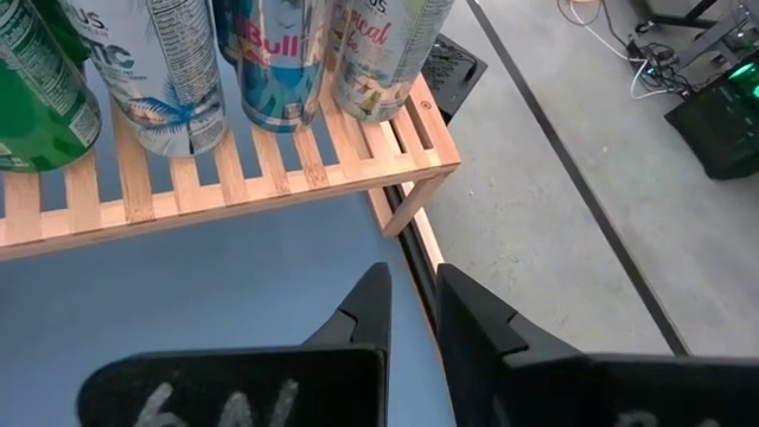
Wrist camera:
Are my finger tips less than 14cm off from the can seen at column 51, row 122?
No.
